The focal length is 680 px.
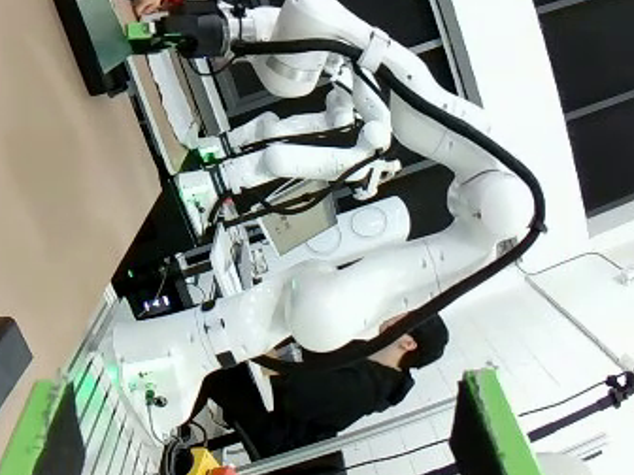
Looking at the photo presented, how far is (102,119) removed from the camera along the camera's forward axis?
3.057ft

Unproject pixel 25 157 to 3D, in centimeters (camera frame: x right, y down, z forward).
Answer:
(-27.3, -7.3, 59.8)

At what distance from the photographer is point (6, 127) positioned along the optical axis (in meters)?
0.570

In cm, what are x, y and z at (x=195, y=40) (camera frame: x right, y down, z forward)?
(-18.7, -30.4, 101.6)

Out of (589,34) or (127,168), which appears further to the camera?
(589,34)

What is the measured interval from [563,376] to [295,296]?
3.405 meters

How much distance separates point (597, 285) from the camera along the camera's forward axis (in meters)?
4.738

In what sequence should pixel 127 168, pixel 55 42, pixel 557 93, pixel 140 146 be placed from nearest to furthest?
1. pixel 55 42
2. pixel 127 168
3. pixel 140 146
4. pixel 557 93

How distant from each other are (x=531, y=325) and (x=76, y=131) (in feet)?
14.301

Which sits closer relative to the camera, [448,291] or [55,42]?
[55,42]

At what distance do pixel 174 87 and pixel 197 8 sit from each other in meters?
1.688

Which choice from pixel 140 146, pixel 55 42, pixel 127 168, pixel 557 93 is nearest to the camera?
pixel 55 42

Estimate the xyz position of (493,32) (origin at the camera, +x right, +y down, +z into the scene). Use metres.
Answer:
(1.304, -1.476, 4.737)

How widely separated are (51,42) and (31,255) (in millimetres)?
372

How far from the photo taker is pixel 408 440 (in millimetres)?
3759

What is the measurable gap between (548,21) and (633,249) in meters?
1.884

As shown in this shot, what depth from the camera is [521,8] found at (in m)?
4.707

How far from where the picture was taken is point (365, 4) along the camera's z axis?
4831 mm

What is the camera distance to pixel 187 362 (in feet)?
3.465

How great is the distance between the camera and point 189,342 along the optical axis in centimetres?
105.1

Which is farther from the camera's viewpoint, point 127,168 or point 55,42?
point 127,168

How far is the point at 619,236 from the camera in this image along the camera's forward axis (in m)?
5.287

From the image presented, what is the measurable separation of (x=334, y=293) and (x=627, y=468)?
277.3cm
